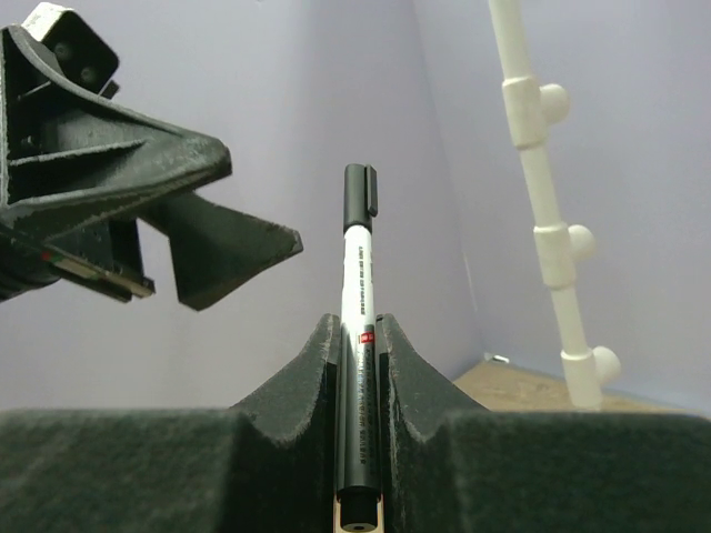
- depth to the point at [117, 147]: 19 centimetres
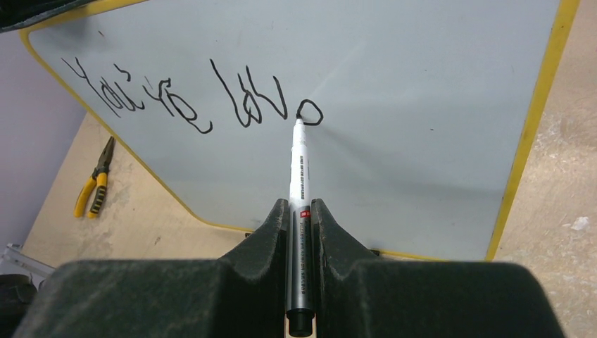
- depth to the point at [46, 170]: 64 centimetres
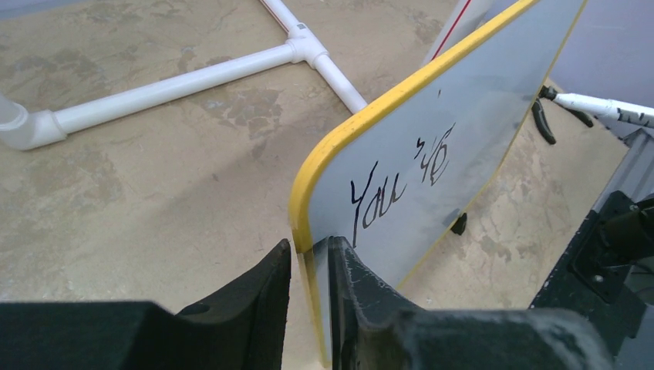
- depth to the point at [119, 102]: 38 centimetres
